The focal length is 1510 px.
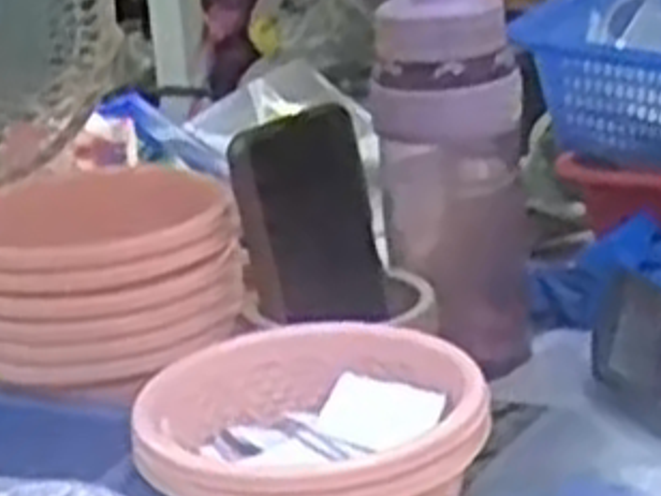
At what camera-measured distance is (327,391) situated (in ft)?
2.365

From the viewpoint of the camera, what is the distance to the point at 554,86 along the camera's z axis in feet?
3.067

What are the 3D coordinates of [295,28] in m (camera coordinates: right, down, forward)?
(-0.060, -0.371, 2.551)

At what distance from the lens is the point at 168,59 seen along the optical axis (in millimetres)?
1212

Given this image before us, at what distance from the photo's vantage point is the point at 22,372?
0.755 m

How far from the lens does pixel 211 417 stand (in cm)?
69.1

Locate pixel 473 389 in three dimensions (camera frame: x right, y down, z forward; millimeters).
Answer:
(61, 61, 657)

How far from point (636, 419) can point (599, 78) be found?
231 mm

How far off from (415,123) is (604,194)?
208 mm

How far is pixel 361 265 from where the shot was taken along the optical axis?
2.625 feet

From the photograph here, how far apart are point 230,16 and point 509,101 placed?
1.980 meters

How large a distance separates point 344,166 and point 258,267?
2.73 inches

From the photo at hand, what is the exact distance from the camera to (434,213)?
2.764 feet

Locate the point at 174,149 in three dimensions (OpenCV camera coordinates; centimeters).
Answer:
(-11.3, -7.2, 108.9)

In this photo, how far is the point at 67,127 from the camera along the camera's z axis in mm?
943

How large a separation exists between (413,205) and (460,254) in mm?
43

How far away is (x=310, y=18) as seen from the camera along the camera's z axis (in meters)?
2.546
